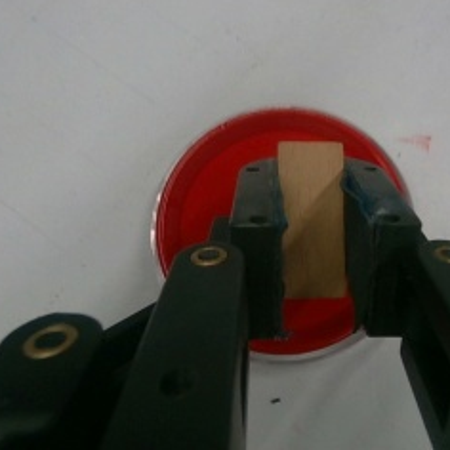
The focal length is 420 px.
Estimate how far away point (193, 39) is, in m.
0.16
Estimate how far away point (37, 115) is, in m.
0.15
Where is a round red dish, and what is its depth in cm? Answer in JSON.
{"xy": [239, 142], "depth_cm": 13.1}
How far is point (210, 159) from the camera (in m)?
0.13
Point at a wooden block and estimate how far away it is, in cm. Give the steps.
Position in the image: (309, 159)
Endpoints: (310, 141), (314, 295)
Apparent size = √((314 − 310)² + (295 − 141)²) = 154 px
True size ≈ 3.6 cm
Distance from the camera = focal length × true size ÷ apparent size = 420 × 3.6 ÷ 154 = 9.8 cm
